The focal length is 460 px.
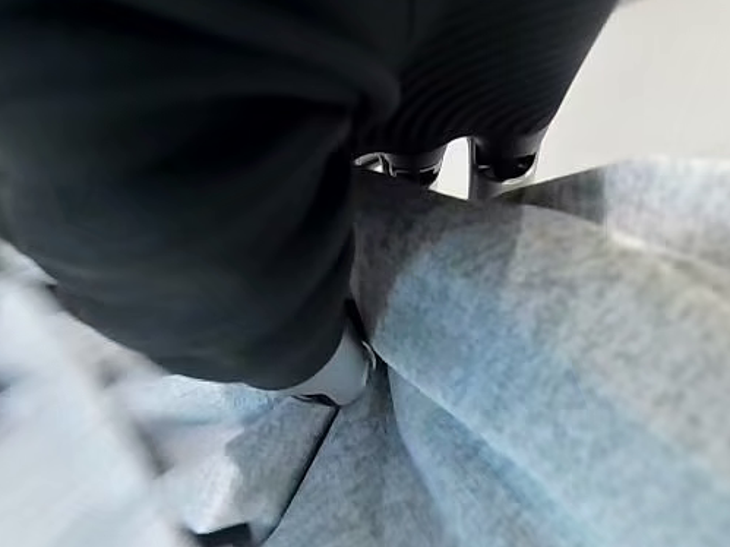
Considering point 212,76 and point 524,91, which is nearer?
point 212,76

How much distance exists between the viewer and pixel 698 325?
0.08 meters

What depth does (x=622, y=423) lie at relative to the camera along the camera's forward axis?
0.242ft

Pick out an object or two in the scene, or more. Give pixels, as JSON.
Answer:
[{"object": "cloth", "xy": [606, 408]}]

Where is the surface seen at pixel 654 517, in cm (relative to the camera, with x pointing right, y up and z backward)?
(4.4, -3.7, -6.8)

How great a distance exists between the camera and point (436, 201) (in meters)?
0.10

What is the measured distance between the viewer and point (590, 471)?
7.5 cm

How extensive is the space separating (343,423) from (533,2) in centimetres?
8.6

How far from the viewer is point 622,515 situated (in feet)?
0.23

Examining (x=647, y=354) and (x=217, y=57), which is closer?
(x=217, y=57)

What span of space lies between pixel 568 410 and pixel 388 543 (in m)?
0.04

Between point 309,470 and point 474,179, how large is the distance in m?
0.08

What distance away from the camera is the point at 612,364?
0.08m

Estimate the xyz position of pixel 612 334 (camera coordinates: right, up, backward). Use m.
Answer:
(0.043, -0.011, -0.080)

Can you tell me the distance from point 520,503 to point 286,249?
6.5 cm

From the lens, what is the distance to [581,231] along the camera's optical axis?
0.302 ft

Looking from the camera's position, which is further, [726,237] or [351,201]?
[726,237]

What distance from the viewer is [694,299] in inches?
3.09
